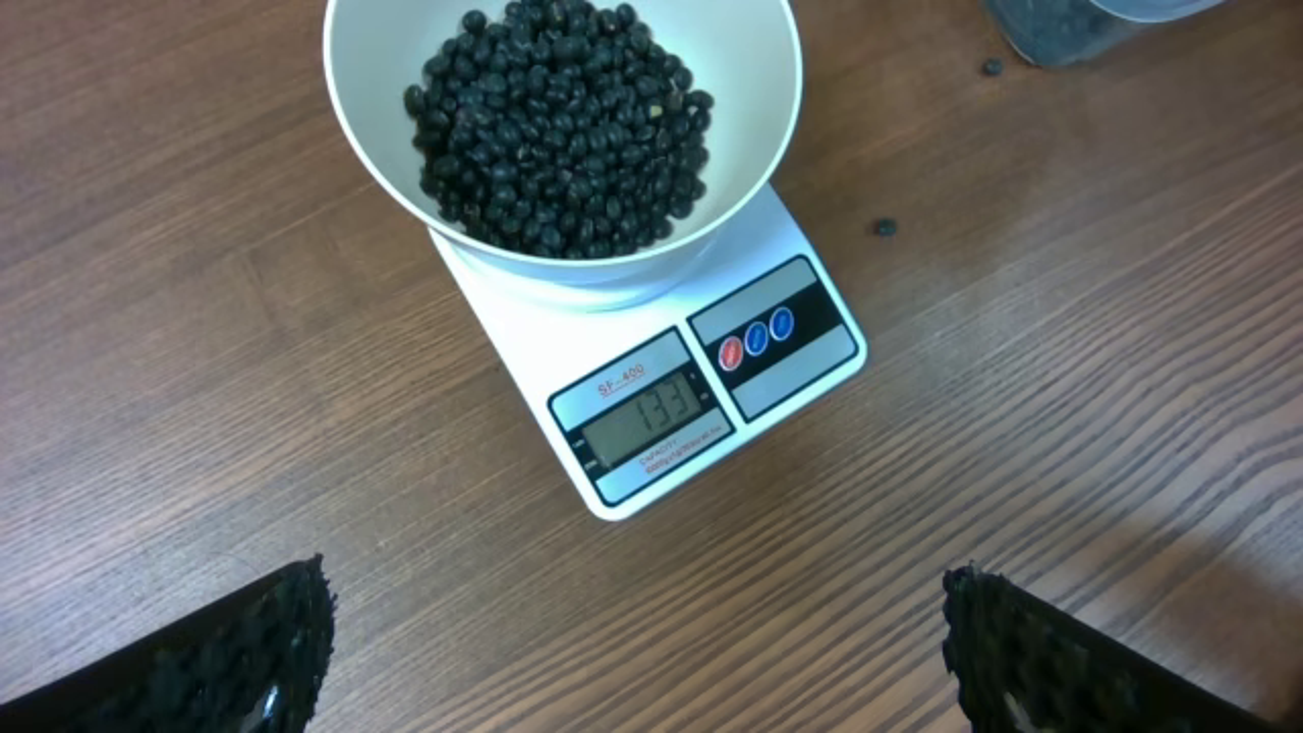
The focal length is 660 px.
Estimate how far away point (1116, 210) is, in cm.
37.1
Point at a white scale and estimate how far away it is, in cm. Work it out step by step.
Position in the image: (658, 379)
Endpoints: (518, 381), (795, 222)
Apparent size = sqrt((795 - 518)^2 + (381 - 222)^2) = 319 px
Physical size ≈ 15.0 cm
Depth = focal length * physical size / apparent size = 660 * 15.0 / 319 = 31.0 cm
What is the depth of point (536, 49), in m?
0.276
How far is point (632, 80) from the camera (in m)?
0.285
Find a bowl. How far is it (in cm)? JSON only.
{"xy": [735, 39], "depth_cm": 27.4}
